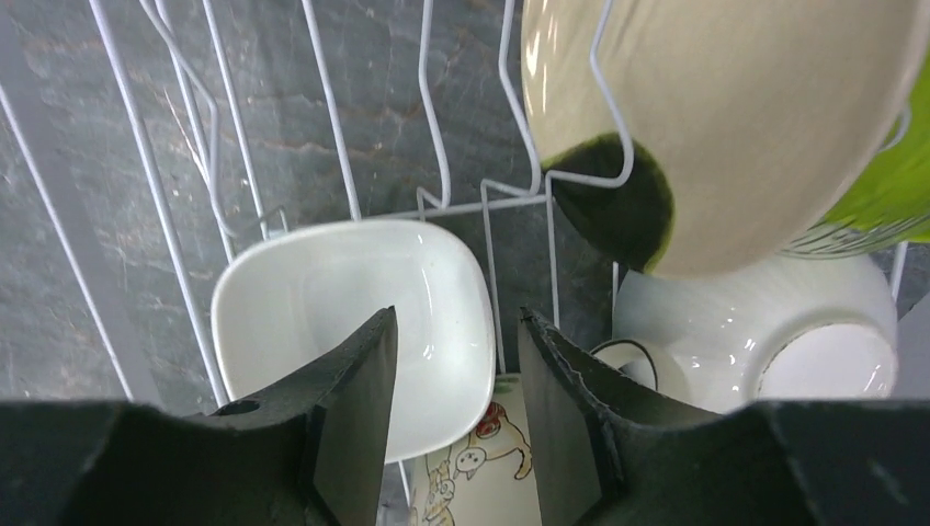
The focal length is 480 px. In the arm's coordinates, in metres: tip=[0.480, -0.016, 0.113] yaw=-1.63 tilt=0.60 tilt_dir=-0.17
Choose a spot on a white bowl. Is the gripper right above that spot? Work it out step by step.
White bowl: at (780, 329)
Going straight down, the gripper lands at: (444, 240)
Offset right in the image ~ 0.121 m
Offset up in the image ~ -0.014 m
Image right, in the arm's axes = (cos(yaw), sin(yaw)) = (cos(-1.63), sin(-1.63)) = (-0.059, -0.998)
Image up, in the arm's axes = (-sin(yaw), cos(yaw)) = (0.998, -0.059)
Move = offset right * image right + offset up * image up = 0.121 * (-0.059, -0.998) + (-0.014) * (0.998, -0.059) = (-0.021, -0.120) m
New position = tip + move = (0.480, -0.016) + (-0.021, -0.120) = (0.459, -0.136) m
Length of the move = sqrt((-0.021)**2 + (-0.120)**2) = 0.122 m
Lined up (within 0.02 m)? 0.122 >= 0.02, so no
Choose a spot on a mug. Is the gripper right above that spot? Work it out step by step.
Mug: at (473, 481)
Going straight down, the gripper lands at: (444, 240)
Offset right in the image ~ 0.006 m
Offset up in the image ~ -0.071 m
Image right, in the arm's axes = (cos(yaw), sin(yaw)) = (cos(-1.63), sin(-1.63)) = (-0.059, -0.998)
Image up, in the arm's axes = (-sin(yaw), cos(yaw)) = (0.998, -0.059)
Move = offset right * image right + offset up * image up = 0.006 * (-0.059, -0.998) + (-0.071) * (0.998, -0.059) = (-0.071, -0.002) m
New position = tip + move = (0.480, -0.016) + (-0.071, -0.002) = (0.409, -0.018) m
Length of the move = sqrt((-0.071)**2 + (-0.002)**2) = 0.071 m
Lined up (within 0.02 m)? 0.071 >= 0.02, so no
